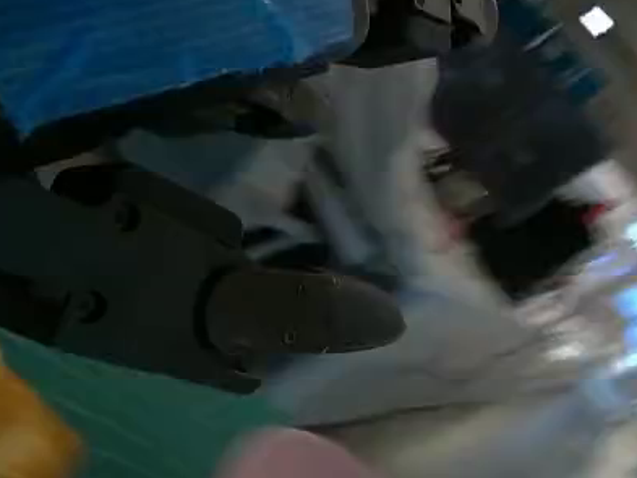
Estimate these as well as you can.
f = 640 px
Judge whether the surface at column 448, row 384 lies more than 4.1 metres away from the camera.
No
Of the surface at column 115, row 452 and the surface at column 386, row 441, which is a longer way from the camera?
The surface at column 386, row 441
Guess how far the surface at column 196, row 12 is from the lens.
Around 0.06 metres
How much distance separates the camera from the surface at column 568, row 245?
Around 1.89 metres
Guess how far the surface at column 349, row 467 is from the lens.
Around 0.36 metres
